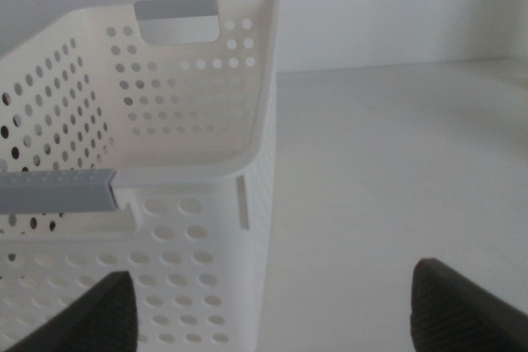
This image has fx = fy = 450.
**Question:** gripper pushed 170 mm where it points... still short of the dustbin at pixel (143, 151)?
[1] No
[2] Yes
**Answer:** 2

**Question:** Does reaching the dustbin at pixel (143, 151) mean moving the hand left or right?
[1] left
[2] right
**Answer:** 1

